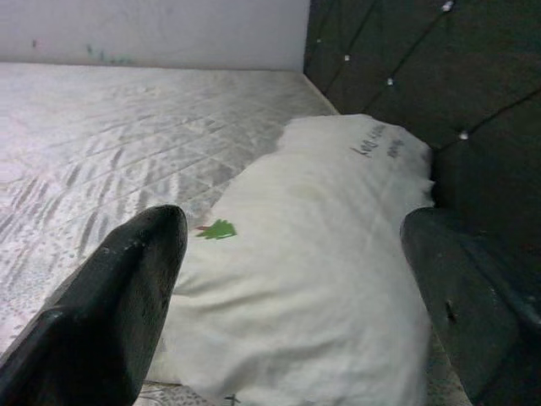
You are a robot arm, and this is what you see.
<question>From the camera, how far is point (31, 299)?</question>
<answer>46.2 centimeters</answer>
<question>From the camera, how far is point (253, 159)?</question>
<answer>81.3 centimeters</answer>
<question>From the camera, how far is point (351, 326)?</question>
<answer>32.5 centimeters</answer>
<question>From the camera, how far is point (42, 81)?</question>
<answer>109.5 centimeters</answer>
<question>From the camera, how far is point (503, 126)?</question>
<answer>52.9 centimeters</answer>
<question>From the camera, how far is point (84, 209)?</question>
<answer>61.9 centimeters</answer>
